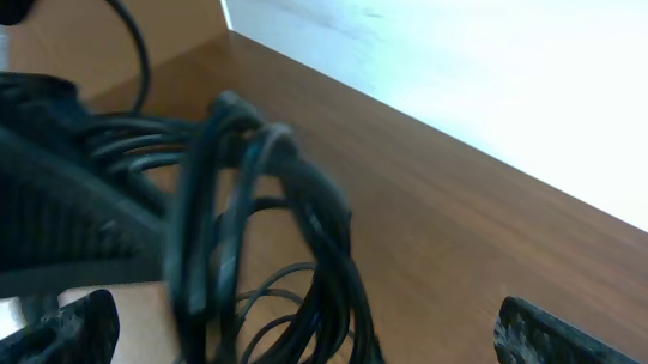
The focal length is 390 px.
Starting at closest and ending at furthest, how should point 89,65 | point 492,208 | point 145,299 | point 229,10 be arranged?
point 145,299 → point 492,208 → point 89,65 → point 229,10

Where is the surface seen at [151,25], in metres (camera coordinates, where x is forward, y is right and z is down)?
(0.902, -0.411, -0.372)

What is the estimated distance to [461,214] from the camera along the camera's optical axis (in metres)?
0.571

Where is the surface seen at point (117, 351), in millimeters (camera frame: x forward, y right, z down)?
(474, -256, 211)

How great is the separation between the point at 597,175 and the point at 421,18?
0.331 m

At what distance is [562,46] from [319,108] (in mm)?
427

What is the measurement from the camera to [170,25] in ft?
3.068

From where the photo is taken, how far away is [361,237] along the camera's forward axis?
0.560 metres

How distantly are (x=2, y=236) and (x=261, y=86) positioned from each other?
2.556 ft

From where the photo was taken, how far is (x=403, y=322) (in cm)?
47.1

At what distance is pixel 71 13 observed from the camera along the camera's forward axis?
2.567 ft

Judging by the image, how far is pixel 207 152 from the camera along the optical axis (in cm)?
10.7

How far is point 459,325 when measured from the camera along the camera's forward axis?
46.3 centimetres

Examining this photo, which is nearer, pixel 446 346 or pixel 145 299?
pixel 446 346

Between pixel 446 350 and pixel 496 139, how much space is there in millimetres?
338

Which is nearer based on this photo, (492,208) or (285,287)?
(285,287)

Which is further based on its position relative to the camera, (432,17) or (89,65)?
(89,65)

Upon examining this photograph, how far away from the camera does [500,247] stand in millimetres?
528

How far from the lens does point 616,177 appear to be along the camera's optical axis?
1.681 ft

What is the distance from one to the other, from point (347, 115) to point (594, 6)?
1.365 feet

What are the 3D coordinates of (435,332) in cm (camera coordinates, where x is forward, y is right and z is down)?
(46.0, 13.0, 17.6)

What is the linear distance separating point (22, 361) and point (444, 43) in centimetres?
62.3

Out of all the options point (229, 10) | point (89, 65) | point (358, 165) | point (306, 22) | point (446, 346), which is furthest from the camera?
point (229, 10)
